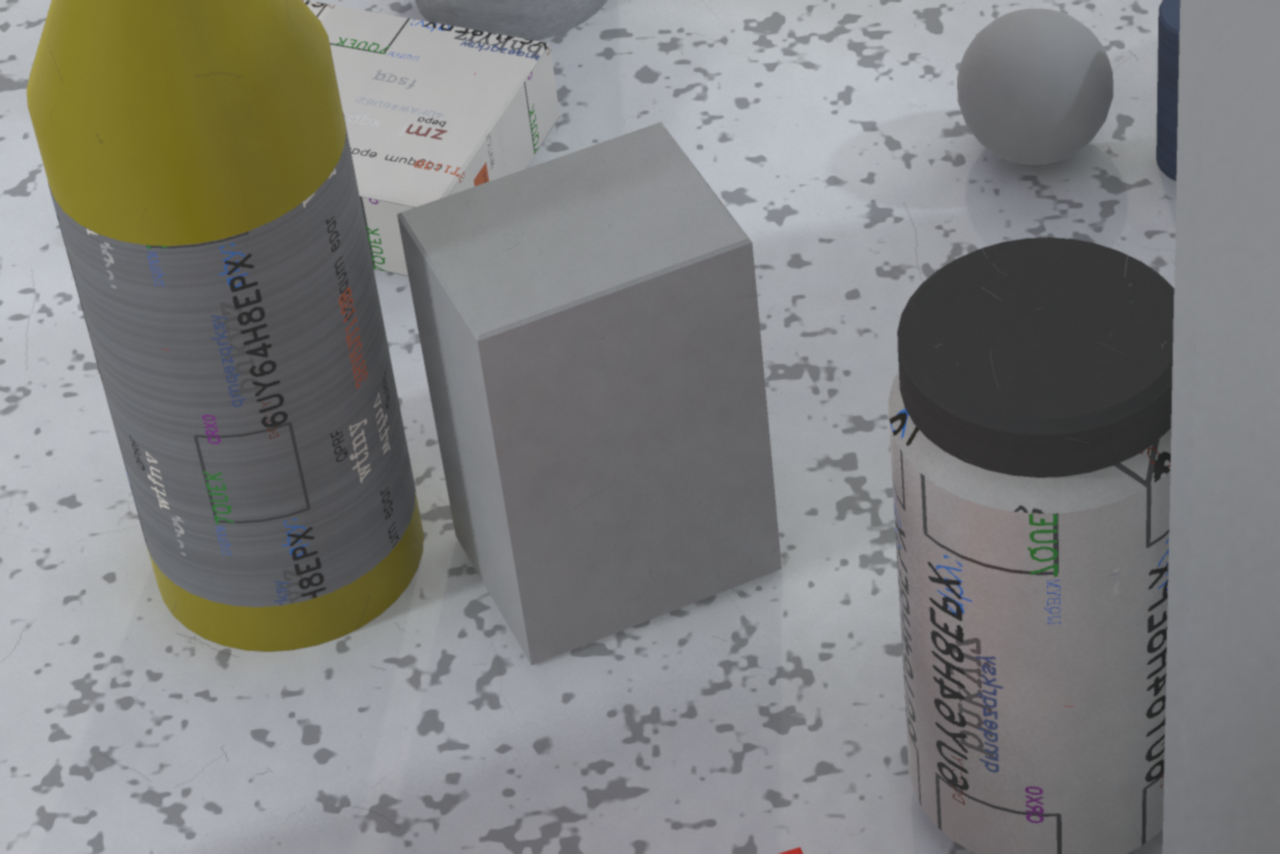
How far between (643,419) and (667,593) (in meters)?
0.05

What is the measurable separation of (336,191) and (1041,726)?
0.600 ft

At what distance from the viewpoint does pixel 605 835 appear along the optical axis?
727mm

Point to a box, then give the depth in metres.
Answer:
(596, 388), 0.720 metres

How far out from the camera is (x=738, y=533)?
76.6 centimetres

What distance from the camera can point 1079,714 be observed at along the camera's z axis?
0.67 m

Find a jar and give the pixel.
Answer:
[1035, 545]

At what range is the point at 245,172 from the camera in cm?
68.5

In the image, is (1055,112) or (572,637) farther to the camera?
(1055,112)

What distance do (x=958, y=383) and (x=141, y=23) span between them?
17.7cm

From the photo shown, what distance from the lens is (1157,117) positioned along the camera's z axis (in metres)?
0.86

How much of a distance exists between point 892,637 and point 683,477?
61 mm

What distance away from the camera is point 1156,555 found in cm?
64.8

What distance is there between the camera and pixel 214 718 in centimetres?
76.3

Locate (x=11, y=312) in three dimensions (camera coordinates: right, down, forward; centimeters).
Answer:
(-16.1, -2.9, 87.2)

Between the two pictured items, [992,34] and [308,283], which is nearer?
[308,283]

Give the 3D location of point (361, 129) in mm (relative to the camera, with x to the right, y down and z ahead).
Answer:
(-71, -76, 872)

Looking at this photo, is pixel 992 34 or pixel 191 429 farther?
pixel 992 34

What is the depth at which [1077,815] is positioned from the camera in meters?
0.69
